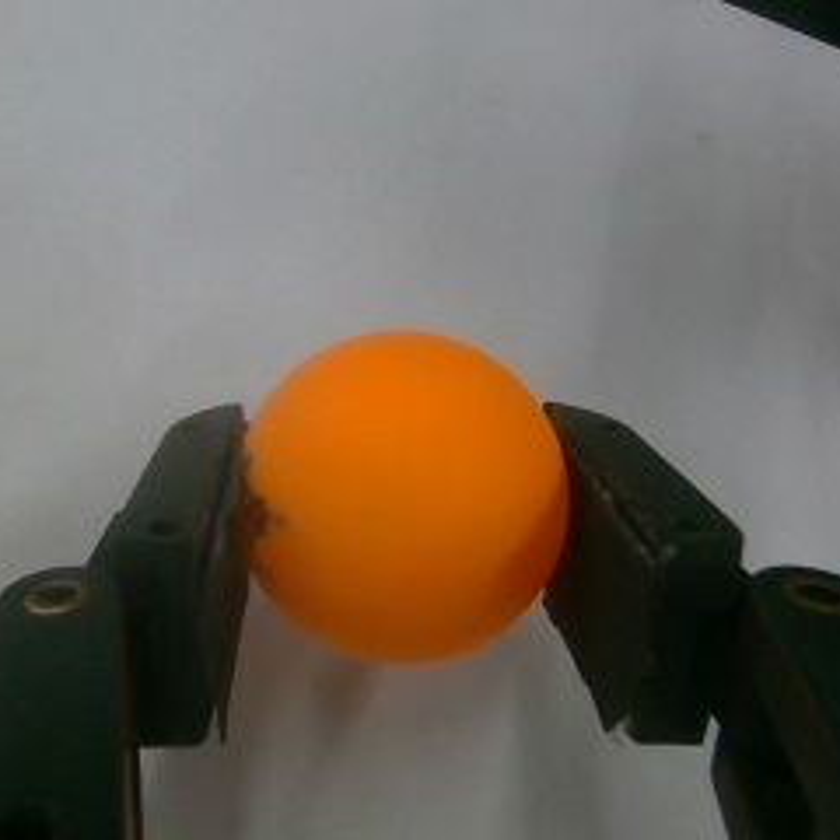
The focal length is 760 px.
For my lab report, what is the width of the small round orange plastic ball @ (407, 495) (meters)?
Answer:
About 0.032 meters
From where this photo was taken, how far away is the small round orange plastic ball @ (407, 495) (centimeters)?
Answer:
About 6.8 centimeters
